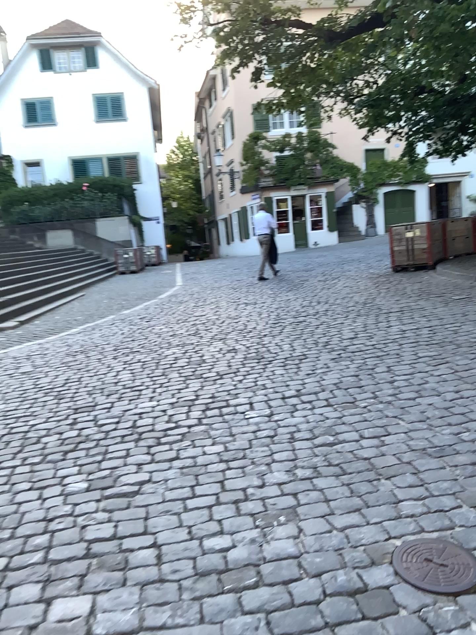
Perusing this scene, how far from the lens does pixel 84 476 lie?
9.57 feet

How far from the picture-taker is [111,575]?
6.70ft

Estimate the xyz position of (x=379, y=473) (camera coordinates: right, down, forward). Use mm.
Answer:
(718, 823, 2658)

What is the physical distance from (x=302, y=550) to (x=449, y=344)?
10.8ft

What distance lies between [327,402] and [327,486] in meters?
1.23

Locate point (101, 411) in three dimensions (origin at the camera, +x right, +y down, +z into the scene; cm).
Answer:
(-103, 77, 400)

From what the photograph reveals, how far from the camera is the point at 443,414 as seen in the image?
3340 mm

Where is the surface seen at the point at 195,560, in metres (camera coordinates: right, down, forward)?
(-0.16, 0.99, 2.09)

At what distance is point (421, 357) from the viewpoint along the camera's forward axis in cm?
457

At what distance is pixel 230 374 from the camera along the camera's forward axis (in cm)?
469

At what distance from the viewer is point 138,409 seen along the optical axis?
399 centimetres

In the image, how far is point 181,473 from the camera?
2.87 meters

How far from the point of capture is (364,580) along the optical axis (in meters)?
1.89

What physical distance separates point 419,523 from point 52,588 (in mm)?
1481

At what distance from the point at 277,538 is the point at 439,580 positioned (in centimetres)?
64

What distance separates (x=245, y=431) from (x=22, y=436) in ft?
5.07

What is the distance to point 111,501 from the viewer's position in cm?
262
